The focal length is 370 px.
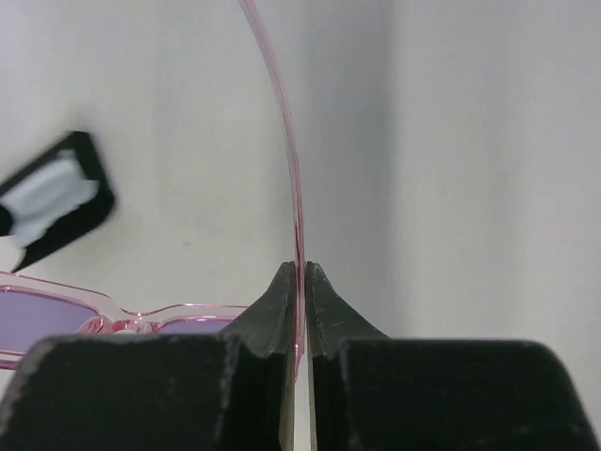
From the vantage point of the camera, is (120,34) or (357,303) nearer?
(357,303)

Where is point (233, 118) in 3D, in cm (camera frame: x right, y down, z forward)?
(-6.2, -9.4, 31.7)

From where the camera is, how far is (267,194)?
1.026 feet

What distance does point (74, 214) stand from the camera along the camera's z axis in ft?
1.243

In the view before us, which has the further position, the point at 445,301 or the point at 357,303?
the point at 357,303

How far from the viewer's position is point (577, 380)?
9.72 inches

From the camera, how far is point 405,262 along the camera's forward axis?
0.915 ft

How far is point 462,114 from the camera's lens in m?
0.255

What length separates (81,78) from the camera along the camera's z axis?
1.223 ft

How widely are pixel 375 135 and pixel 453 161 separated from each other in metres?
0.059

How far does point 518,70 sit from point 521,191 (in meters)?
0.080

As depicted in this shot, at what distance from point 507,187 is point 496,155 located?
0.076ft

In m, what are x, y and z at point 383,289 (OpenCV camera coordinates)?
(0.062, 0.049, 0.287)

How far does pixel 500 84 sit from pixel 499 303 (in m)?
0.151

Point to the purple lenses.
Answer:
(56, 319)

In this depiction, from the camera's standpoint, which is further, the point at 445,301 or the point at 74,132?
the point at 74,132

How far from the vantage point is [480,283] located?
0.262 meters

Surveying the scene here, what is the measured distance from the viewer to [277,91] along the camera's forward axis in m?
0.301
